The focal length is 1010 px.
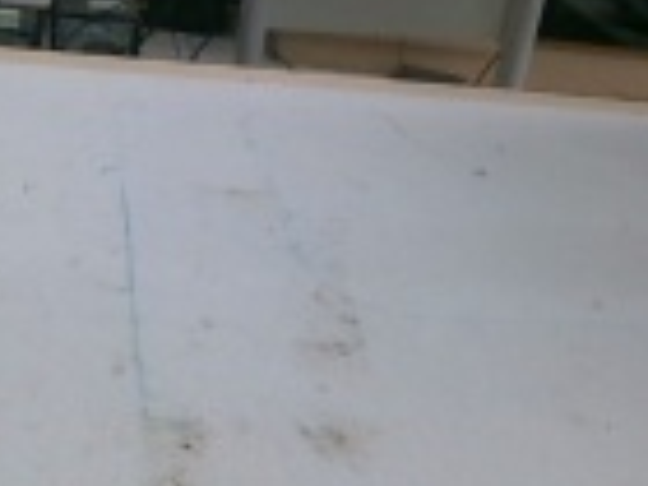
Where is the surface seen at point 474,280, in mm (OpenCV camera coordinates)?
(47, 11, 332)

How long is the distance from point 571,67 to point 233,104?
2.588m

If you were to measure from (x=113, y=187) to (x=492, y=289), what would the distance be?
0.437 feet

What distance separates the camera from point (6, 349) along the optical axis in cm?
25.2

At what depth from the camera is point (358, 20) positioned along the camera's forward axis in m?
2.111

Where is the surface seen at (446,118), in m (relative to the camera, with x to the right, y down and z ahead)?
(0.056, -0.059, 0.481)

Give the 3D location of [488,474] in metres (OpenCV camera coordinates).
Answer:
(0.037, 0.053, 0.244)

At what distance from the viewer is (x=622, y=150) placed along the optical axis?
0.474m

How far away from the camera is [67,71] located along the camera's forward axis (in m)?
0.458

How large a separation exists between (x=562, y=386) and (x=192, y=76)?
0.264 meters

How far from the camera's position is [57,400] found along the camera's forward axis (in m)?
0.239

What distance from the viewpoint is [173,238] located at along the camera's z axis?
324 millimetres

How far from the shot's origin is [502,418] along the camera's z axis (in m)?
0.265

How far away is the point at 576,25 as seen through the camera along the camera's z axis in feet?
9.374

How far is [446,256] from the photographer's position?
1.130 feet

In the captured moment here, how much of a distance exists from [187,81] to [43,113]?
0.092 m

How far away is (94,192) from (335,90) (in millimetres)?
183

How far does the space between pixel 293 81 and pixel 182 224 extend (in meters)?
0.187

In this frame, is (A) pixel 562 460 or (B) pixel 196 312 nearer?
(A) pixel 562 460
